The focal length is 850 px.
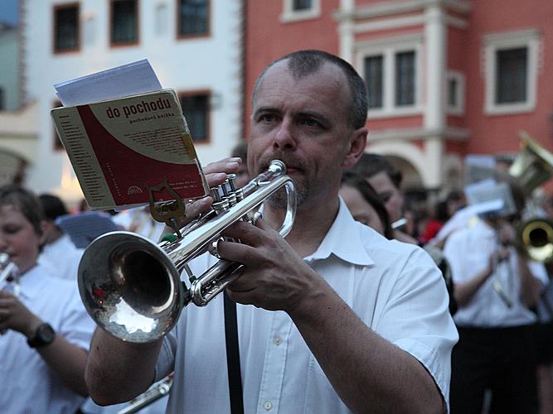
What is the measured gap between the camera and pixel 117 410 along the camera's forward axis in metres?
4.88

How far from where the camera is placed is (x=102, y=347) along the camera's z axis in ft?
7.73

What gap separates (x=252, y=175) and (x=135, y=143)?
0.67 metres

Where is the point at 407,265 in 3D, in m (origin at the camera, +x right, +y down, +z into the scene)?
(0.38, 0.17, 2.51)

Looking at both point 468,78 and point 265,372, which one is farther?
point 468,78

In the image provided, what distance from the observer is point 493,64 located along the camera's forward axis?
20.7 meters

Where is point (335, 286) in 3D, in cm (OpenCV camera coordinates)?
(17, 24, 252)

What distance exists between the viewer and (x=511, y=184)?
6519 mm

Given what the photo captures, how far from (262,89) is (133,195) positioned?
0.68 meters

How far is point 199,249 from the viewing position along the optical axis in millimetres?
2079

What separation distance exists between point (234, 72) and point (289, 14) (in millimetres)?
2192

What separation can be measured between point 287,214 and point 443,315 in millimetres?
538

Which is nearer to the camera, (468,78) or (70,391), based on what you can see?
(70,391)

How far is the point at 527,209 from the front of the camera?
682 centimetres

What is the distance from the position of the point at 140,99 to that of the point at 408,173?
2029 cm

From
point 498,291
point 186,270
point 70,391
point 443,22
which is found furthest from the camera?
point 443,22

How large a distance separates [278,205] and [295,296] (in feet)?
1.63

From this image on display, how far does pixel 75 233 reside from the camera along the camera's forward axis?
478cm

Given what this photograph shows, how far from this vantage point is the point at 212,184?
218cm

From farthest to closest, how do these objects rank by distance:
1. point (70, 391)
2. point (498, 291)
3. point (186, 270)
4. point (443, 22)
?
point (443, 22) → point (498, 291) → point (70, 391) → point (186, 270)

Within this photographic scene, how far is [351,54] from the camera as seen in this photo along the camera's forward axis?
21.3 m

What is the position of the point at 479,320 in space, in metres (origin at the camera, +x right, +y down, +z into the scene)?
(1.44, 0.80, 6.06)

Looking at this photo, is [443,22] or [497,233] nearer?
[497,233]
